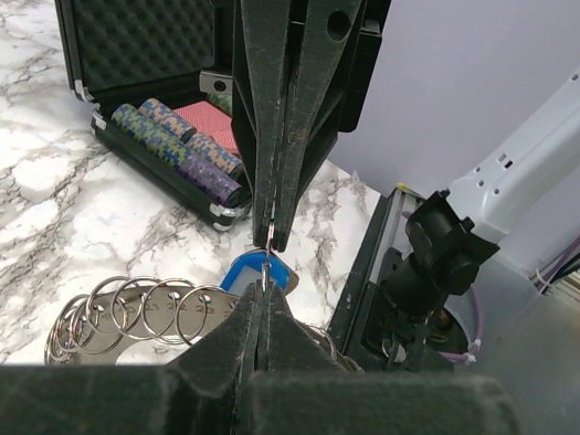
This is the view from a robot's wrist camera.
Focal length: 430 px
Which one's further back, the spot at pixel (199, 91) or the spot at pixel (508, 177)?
the spot at pixel (199, 91)
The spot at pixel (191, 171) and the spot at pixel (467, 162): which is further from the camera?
the spot at pixel (467, 162)
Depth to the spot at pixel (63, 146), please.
47.8 centimetres
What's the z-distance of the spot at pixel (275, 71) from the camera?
15.3 centimetres
